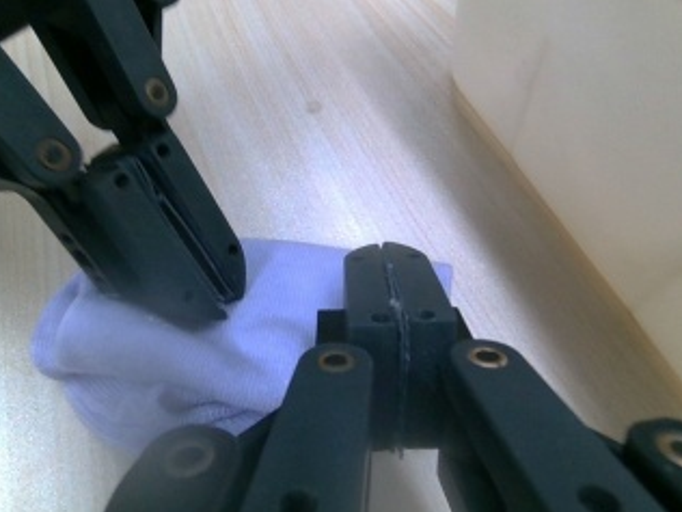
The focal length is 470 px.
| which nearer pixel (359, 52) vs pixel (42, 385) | Pixel (42, 385) |
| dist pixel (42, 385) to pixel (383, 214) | 4.2 inches |
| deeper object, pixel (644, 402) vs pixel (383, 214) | Pixel (383, 214) |
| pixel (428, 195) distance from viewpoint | 5.9 inches |
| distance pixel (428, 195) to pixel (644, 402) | 3.2 inches |
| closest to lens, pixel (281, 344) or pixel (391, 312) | Pixel (391, 312) |
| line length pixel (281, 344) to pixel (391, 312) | 1.4 inches |
